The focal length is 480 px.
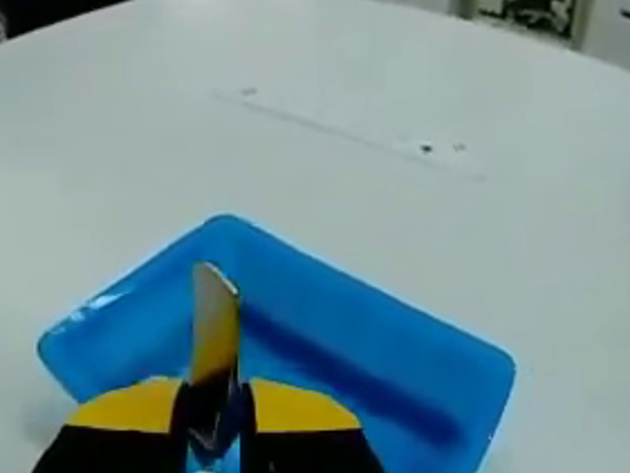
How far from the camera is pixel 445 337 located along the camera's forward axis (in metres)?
0.21

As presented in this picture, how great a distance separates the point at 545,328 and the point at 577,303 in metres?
0.04

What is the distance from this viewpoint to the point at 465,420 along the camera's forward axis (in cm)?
21.1

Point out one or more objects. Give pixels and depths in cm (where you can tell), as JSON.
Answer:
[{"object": "blue box", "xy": [395, 353], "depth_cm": 22.4}, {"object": "tweezers", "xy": [216, 339]}]

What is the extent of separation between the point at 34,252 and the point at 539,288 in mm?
346

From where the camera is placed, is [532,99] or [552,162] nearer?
[552,162]

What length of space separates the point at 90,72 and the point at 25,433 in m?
0.47

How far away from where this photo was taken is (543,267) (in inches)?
12.64

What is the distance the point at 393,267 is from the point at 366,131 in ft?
0.60

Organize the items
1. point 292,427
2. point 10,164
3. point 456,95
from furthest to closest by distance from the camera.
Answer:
1. point 456,95
2. point 10,164
3. point 292,427

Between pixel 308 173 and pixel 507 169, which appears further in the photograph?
pixel 507 169

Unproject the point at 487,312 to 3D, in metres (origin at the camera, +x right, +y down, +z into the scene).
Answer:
(0.111, 0.051, 0.286)

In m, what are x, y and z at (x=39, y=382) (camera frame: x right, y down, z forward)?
(-0.138, 0.084, 0.212)

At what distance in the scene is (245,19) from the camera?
72.8 cm

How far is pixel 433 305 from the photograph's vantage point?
28.8 centimetres

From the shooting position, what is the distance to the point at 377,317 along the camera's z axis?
22.2cm

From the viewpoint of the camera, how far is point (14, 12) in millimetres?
1671

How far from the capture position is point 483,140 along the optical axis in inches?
18.04
